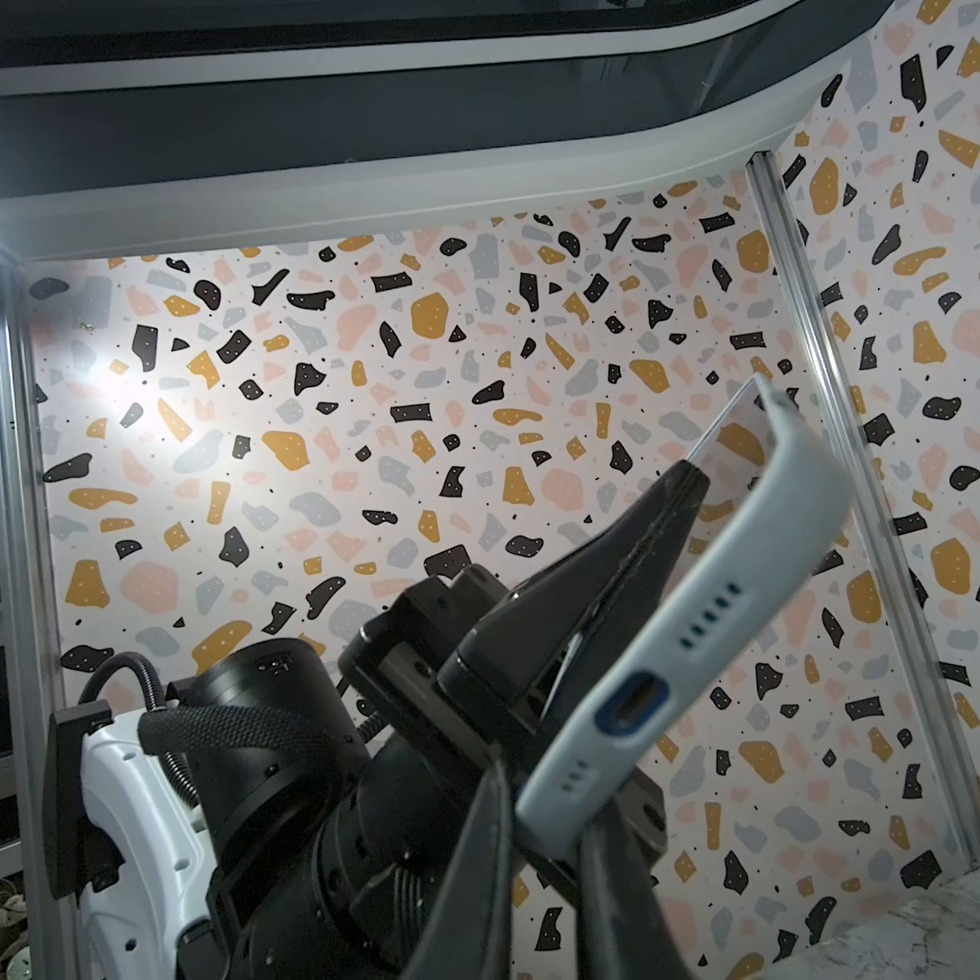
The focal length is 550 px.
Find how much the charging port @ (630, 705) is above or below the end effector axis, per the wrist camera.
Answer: Just 32 millimeters up.
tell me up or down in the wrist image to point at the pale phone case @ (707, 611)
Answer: Head up to aim at the pale phone case @ (707, 611).
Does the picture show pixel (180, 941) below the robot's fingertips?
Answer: Yes.
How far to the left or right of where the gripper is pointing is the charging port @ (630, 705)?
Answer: 11 millimeters right.
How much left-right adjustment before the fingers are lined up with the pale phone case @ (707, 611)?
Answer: About 19 millimeters right.
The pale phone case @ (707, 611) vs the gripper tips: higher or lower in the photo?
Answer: In the photo, the pale phone case @ (707, 611) appears higher than the gripper tips.
